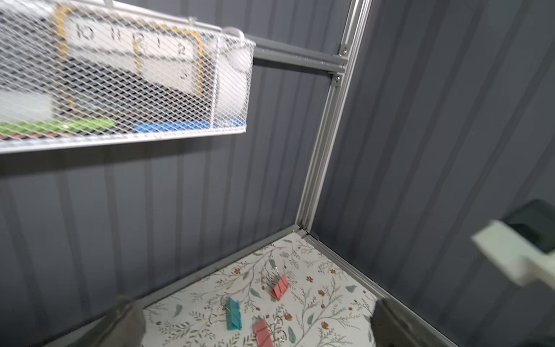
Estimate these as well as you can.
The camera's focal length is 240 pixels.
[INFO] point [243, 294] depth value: 0.515 metres
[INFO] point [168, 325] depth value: 0.423 metres
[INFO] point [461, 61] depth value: 0.503 metres
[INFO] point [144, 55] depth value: 0.264 metres
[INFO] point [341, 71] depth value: 0.632 metres
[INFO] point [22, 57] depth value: 0.192 metres
